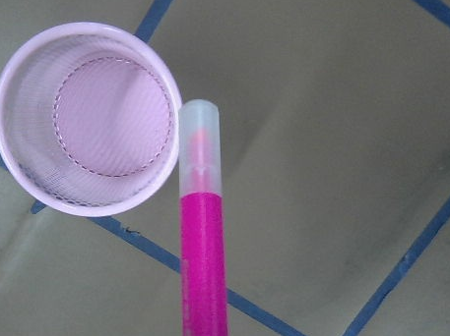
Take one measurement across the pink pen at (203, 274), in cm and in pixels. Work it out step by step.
Real size ≈ 1.5 cm
Endpoints: (182, 276), (224, 274)
Apparent size = sqrt((224 - 182)^2 + (276 - 274)^2) = 42 px
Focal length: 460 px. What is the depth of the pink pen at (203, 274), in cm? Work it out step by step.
Depth = focal length * real size / apparent size = 460 * 1.5 / 42 = 16.4 cm
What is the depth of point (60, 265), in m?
0.336
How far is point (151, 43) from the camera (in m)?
0.301
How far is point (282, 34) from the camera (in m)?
0.300
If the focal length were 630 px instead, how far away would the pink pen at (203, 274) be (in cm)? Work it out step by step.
Depth = focal length * real size / apparent size = 630 * 1.5 / 42 = 22.5 cm
